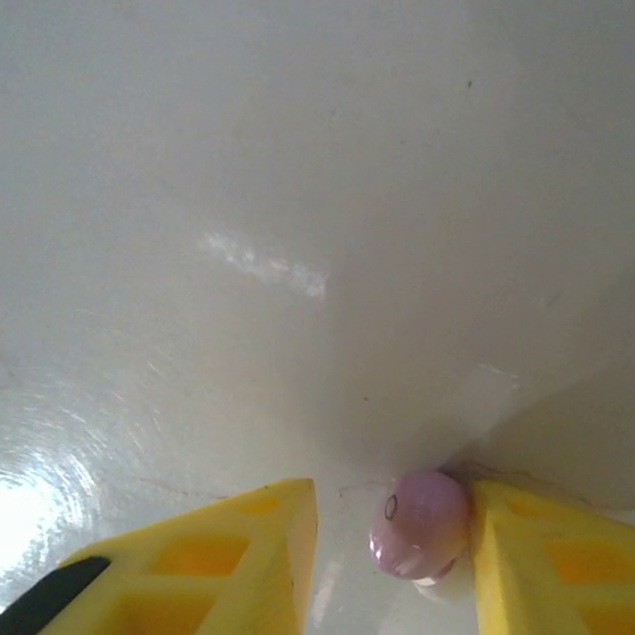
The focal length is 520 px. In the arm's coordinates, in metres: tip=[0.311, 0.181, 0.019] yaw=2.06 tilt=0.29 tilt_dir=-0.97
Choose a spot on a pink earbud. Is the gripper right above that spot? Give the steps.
Pink earbud: pixel (418, 525)
Spot straight below the gripper: (392, 503)
Error right in the picture ≈ 0.006 m
Error up in the picture ≈ 0.006 m, after correcting for the viewing angle (in raw pixels, the point is below the landing spot)
Picture right, in the arm's axes = (cos(yaw), sin(yaw)) = (cos(2.06), sin(2.06)) = (-0.470, 0.883)
Picture up, in the arm's axes = (-sin(yaw), cos(yaw)) = (-0.883, -0.470)
Move = error right × picture right + error up × picture up = 0.006 × (-0.470, 0.883) + 0.006 × (-0.883, -0.470) = (-0.008, 0.002) m
New position = tip + move = (0.311, 0.181) + (-0.008, 0.002) = (0.303, 0.183) m
Length of the move = √((-0.008)² + 0.002²) = 0.008 m
Lined up (within 0.02 m)? 0.008 < 0.02, so yes
